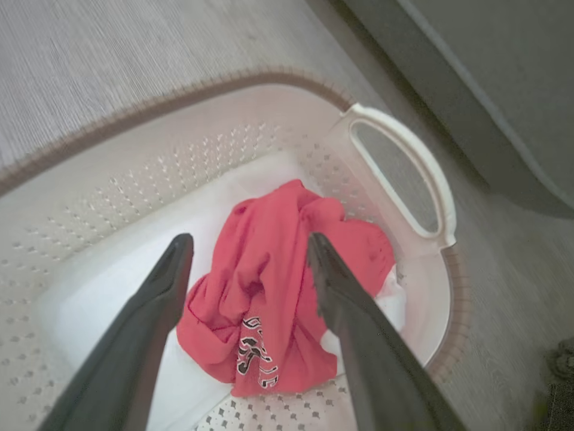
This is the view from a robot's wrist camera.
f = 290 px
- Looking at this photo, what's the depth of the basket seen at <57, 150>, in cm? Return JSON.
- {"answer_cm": 14.8}
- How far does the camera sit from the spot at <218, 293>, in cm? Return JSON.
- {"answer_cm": 20.4}
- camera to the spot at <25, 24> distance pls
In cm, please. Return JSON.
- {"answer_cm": 31.2}
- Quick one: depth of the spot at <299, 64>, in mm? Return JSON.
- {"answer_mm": 407}
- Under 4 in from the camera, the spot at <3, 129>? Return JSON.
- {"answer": false}
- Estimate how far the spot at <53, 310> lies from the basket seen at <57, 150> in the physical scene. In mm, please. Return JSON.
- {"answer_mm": 136}
